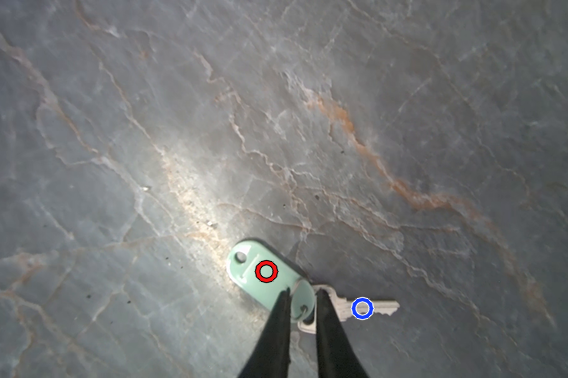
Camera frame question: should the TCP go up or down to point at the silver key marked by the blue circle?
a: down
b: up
a
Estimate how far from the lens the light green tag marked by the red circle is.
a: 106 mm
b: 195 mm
a
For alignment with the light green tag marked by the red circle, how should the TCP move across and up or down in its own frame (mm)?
left by 17 mm, up by 2 mm
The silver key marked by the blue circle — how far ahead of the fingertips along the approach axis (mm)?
10 mm
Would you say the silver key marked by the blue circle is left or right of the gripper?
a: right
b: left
a
